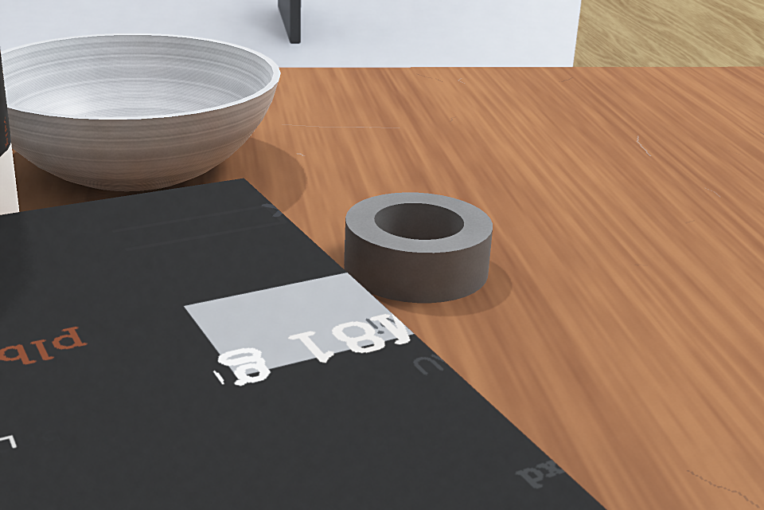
the bowl at (134,90) camera distance (m) = 0.488
the spot at (160,354) z distance from camera (m) = 0.254
depth at the spot at (252,411) (m) = 0.234
the spot at (160,354) to the bowl at (134,90) dist (m) = 0.262
camera depth of the spot at (255,276) (m) = 0.293
the spot at (270,265) range from camera (m) = 0.300
which farther the spot at (740,263) vs the spot at (157,451) = spot at (740,263)
